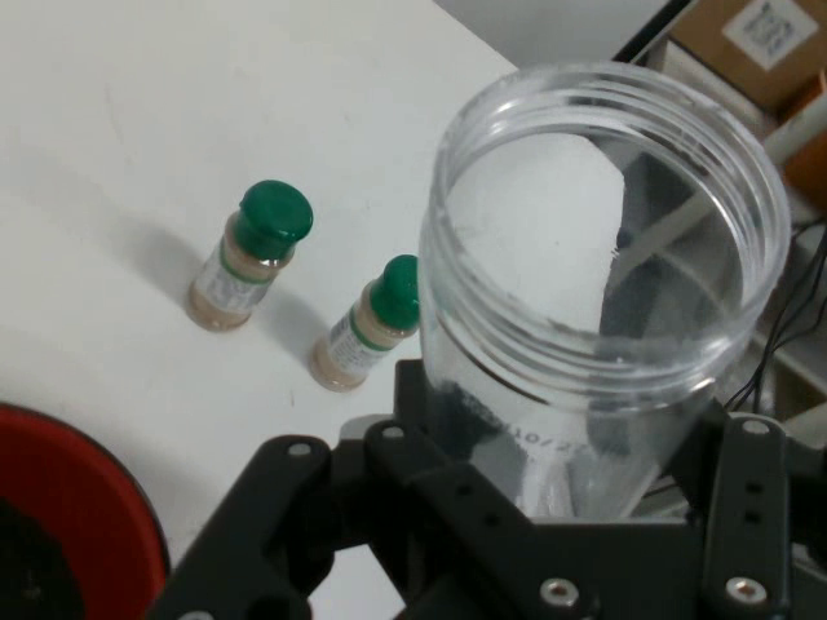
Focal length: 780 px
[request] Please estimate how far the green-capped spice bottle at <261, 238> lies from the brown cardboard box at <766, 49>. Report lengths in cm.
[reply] About 104.0 centimetres.
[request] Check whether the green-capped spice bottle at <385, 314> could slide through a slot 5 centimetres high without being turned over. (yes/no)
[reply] no
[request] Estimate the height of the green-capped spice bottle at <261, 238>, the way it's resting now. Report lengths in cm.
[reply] I'd say 10.1 centimetres.
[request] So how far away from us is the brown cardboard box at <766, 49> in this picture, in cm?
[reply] The camera is 116.3 centimetres from the brown cardboard box at <766, 49>.
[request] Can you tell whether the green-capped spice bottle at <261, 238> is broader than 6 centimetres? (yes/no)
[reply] no
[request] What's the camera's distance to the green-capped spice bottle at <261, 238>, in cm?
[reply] Depth: 38.4 centimetres.
